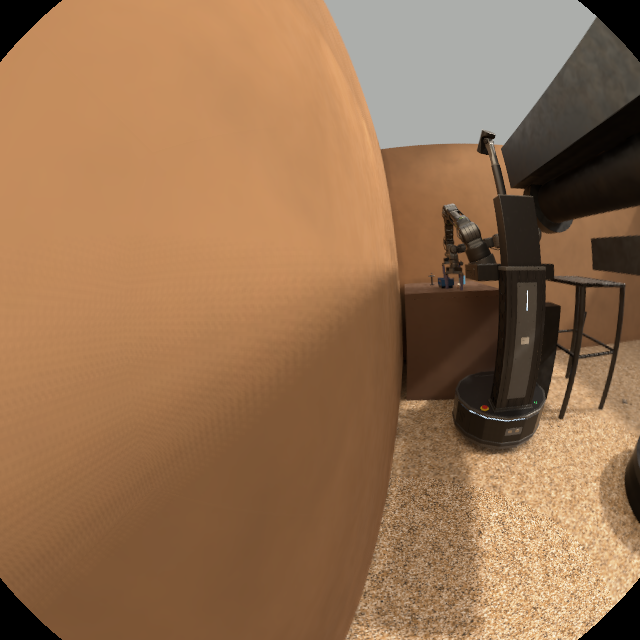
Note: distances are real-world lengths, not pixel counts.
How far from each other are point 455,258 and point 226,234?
1.698 meters

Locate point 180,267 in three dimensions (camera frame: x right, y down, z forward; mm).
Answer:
(-43, -16, 68)

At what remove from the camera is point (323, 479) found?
0.573ft

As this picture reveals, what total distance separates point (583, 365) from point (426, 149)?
8.842 ft

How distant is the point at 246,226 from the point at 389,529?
44.46 inches

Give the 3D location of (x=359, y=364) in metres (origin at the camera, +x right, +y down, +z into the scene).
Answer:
(0.051, 0.057, 0.314)

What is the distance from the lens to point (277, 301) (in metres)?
0.125

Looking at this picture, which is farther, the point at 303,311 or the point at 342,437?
the point at 342,437

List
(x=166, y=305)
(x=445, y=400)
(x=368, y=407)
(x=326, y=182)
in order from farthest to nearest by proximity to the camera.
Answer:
(x=445, y=400) > (x=368, y=407) > (x=326, y=182) > (x=166, y=305)

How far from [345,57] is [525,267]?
1176 mm

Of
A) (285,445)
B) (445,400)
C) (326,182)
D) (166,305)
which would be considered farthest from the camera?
(445,400)

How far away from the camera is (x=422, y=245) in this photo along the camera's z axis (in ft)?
7.237

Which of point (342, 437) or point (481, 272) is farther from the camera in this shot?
point (481, 272)

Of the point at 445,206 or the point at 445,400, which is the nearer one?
the point at 445,206

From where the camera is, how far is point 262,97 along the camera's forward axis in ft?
0.344

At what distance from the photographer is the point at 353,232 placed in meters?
0.320

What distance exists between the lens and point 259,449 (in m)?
0.101

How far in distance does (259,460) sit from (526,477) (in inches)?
54.76

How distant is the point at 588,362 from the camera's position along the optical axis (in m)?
1.404

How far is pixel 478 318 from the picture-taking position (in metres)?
1.429

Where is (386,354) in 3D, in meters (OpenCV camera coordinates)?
(0.188, 0.097, 0.678)

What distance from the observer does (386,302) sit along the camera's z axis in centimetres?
74.1

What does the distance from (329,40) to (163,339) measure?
0.764 meters
